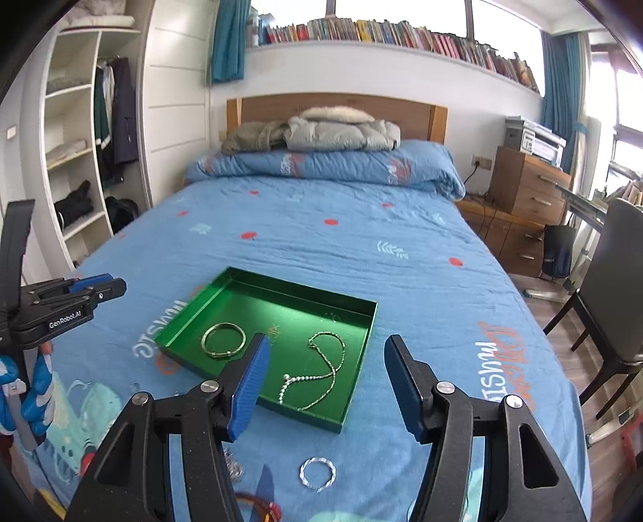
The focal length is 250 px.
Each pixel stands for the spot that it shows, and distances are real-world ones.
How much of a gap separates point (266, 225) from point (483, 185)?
1.679 metres

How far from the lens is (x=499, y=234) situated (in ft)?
4.322

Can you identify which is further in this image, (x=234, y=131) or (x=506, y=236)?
(x=506, y=236)

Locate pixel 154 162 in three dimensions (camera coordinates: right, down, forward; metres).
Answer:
(-1.083, -0.701, 1.151)

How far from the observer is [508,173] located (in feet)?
4.050

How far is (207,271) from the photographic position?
50.8 centimetres

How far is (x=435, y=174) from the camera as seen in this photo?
3.649ft

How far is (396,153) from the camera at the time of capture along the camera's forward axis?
115.4 centimetres

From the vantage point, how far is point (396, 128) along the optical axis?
119.1 centimetres

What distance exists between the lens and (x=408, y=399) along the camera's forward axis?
0.237 feet

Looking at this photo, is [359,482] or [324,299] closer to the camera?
[359,482]

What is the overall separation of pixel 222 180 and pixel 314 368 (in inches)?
48.38

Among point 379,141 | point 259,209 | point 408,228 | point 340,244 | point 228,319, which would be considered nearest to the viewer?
point 228,319

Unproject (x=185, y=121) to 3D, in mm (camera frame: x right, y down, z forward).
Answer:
(-1018, -1092, 1305)

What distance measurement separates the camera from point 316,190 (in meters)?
1.026

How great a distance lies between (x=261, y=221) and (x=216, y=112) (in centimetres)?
152.9

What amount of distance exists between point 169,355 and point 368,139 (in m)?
1.221
